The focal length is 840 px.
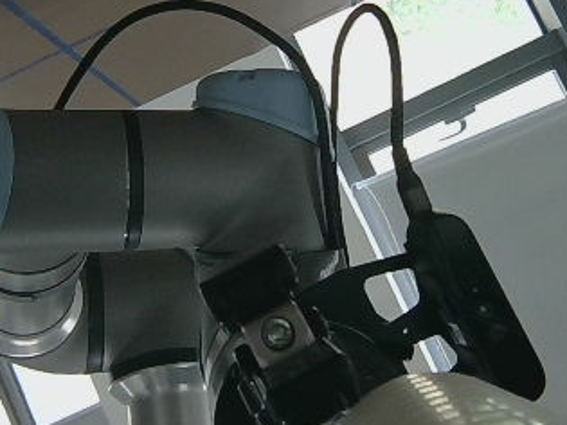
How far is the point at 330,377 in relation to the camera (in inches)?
11.06

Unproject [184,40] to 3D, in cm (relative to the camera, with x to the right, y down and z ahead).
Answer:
(-13.9, -24.1, 116.1)

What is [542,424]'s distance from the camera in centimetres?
18.1

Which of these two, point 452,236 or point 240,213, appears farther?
point 240,213

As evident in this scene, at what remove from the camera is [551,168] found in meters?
2.593

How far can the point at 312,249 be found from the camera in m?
0.487

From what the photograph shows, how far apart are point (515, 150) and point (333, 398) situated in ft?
8.001

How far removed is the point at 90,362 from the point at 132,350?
0.033 meters

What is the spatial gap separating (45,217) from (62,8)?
1.704ft

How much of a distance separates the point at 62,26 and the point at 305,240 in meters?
0.556

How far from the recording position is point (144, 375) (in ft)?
2.152

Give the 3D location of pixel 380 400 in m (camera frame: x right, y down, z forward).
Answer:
(0.025, 0.048, 0.217)

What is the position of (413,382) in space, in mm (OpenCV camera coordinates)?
(34, 45, 224)

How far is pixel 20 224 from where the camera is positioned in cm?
41.9

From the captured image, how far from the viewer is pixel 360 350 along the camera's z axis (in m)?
0.381

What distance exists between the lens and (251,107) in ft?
1.578

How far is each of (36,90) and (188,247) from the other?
687mm

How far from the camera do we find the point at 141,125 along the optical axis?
0.451m

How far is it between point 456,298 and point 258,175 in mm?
148
